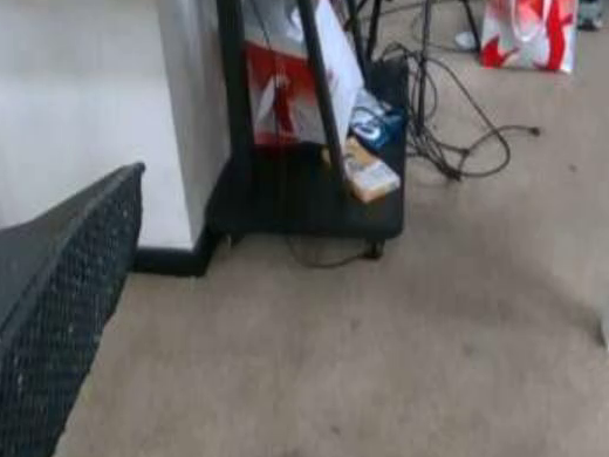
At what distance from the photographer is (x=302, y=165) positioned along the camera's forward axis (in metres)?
1.293

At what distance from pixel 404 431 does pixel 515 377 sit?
0.208 metres

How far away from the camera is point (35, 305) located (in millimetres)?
78

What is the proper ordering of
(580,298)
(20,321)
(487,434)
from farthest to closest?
(580,298), (487,434), (20,321)

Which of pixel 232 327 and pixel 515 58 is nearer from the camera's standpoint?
pixel 232 327

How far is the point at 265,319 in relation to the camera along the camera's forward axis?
1085 millimetres

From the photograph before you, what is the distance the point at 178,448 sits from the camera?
0.911 meters

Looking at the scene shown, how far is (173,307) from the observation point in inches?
44.27

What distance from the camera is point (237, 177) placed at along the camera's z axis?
120.1 cm

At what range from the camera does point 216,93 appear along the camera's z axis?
1.232 m

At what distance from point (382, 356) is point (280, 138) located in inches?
19.13

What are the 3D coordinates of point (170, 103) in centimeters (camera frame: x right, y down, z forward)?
(-24.4, -17.0, 103.0)

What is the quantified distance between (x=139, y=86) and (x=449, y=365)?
658mm

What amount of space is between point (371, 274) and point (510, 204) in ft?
1.219

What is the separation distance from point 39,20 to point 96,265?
3.426 ft

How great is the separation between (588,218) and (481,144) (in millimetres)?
324

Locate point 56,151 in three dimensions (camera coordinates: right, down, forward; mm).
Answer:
(-482, -113, 1116)

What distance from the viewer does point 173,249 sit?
46.07 inches

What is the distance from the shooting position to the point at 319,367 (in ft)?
3.269

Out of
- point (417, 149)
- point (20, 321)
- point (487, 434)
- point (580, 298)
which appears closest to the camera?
point (20, 321)

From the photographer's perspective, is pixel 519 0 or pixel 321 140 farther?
pixel 519 0

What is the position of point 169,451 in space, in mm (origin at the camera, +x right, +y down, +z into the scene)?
(-208, 256, 909)

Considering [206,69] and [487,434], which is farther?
[206,69]
